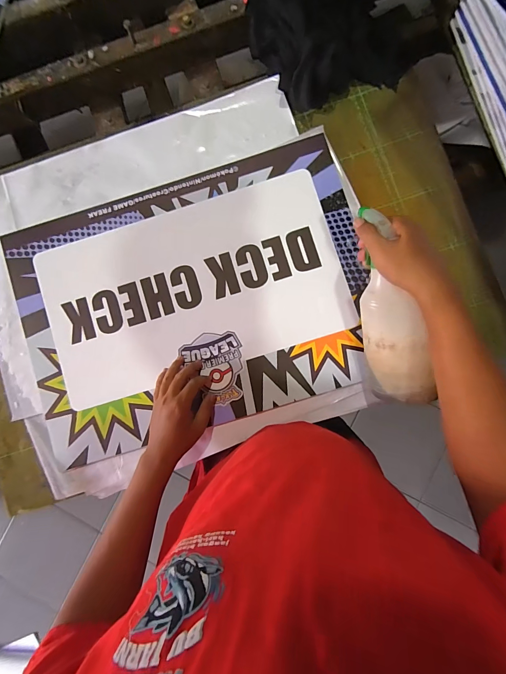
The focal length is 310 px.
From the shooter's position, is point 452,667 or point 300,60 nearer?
point 452,667

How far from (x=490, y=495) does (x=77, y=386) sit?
572mm

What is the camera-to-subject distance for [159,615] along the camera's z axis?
0.697 ft

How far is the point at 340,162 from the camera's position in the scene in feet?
1.712

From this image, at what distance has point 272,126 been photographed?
0.535 metres

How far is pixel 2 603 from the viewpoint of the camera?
4.577ft

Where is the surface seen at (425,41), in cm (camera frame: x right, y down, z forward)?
(30.1, -51.5, 53.8)

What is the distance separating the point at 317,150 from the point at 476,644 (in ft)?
1.959

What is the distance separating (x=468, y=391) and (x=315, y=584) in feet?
0.758

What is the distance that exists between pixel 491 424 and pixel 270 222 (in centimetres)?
40.8

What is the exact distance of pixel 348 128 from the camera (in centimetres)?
52.8

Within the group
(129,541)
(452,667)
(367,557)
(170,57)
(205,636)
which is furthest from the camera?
(170,57)

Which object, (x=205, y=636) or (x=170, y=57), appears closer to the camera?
(x=205, y=636)

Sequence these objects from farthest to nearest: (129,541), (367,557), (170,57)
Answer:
(170,57) → (129,541) → (367,557)

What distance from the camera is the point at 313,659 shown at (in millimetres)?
162

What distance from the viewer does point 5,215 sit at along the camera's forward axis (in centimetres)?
55.0

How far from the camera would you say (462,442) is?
31.6 centimetres

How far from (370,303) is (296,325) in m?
0.134

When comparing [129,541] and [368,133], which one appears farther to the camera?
[368,133]

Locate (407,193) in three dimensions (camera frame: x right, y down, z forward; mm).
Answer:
(260, -242, 520)

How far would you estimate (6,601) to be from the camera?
55.05 inches

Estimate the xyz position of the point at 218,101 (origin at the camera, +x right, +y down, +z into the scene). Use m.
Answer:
(-0.061, -0.421, 0.547)

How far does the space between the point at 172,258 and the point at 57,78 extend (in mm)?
361
